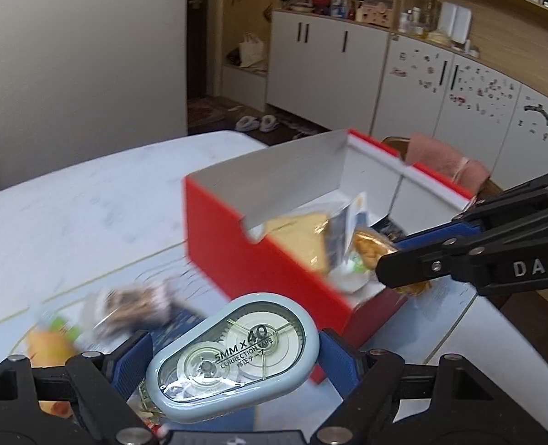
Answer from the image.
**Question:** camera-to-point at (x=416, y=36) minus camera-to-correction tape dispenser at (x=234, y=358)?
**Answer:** 1536 mm

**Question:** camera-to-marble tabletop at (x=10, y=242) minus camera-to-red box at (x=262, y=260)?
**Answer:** 93 mm

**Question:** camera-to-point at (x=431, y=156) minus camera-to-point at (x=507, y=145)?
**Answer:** -779 mm

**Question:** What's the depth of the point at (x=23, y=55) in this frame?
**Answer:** 808 mm

